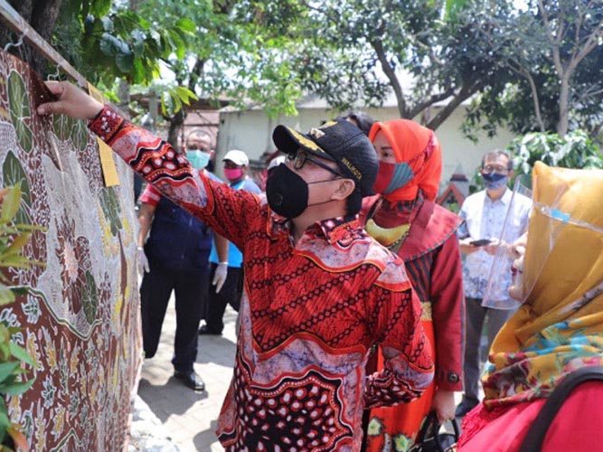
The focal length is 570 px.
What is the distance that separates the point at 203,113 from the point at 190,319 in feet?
64.5

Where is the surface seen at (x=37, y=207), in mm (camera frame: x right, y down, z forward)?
(-655, -46, 1403)

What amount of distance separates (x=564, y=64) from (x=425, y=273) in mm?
7904

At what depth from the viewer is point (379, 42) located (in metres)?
9.95

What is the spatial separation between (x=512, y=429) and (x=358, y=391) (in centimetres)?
60

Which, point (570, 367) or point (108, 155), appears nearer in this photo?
point (570, 367)

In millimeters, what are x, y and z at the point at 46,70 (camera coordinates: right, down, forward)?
(-811, -493, 1799)

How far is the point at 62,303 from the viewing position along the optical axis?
5.09ft

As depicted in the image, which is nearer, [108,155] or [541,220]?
[541,220]

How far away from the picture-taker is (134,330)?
3.27 m

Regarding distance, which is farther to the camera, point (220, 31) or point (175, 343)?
point (220, 31)

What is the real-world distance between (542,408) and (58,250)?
1264mm

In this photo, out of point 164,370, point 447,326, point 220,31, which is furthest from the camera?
point 220,31

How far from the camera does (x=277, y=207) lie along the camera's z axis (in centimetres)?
181

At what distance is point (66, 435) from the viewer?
1.57 m

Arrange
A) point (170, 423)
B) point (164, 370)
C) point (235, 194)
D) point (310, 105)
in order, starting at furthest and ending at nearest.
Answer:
point (310, 105), point (164, 370), point (170, 423), point (235, 194)

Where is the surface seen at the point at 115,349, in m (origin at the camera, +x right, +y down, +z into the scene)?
(-0.77, 0.51, 2.36)

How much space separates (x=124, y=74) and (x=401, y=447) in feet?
6.49

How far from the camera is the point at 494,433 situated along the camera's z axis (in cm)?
143

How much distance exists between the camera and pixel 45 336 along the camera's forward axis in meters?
1.41

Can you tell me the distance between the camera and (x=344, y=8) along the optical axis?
10.2 metres

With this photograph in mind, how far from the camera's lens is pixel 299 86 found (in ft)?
41.4

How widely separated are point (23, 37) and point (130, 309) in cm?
187
